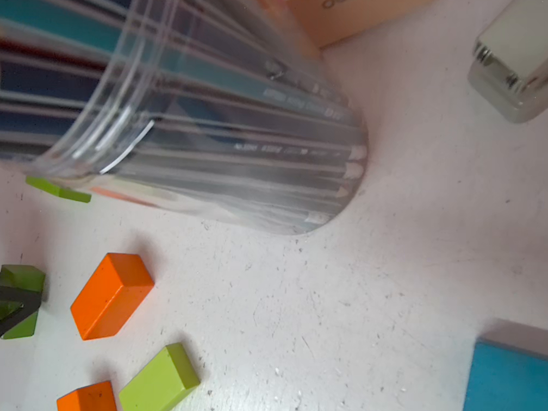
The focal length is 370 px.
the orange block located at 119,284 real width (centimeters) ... 3.8
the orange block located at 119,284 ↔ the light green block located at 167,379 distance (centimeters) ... 6.7
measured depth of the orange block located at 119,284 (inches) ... 9.8
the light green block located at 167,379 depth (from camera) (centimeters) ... 23.7
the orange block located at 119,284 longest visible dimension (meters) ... 0.068
